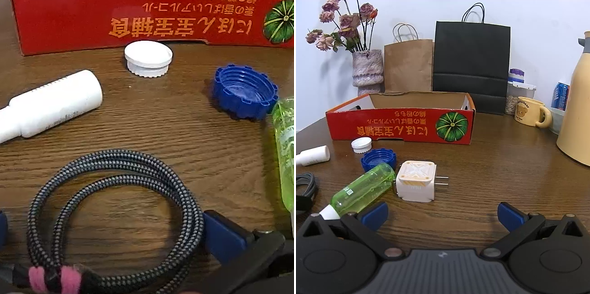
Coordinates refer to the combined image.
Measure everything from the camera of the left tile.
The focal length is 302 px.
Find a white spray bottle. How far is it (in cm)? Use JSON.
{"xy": [41, 112], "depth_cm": 18.6}
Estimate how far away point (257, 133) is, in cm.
20.1
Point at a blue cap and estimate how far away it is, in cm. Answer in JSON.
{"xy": [245, 91], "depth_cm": 21.4}
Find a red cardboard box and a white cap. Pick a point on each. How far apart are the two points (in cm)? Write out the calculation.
Red cardboard box: at (146, 19), depth ≈ 26.2 cm
White cap: at (148, 58), depth ≈ 24.1 cm
Offset across the image ≈ 4.4 cm
Depth offset = 26.2 - 24.1 = 2.1 cm
Distance = sqrt(offset across the image^2 + depth offset^2) = sqrt(4.4^2 + 2.1^2) = 4.9 cm
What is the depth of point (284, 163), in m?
0.158
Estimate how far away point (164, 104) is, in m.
0.223
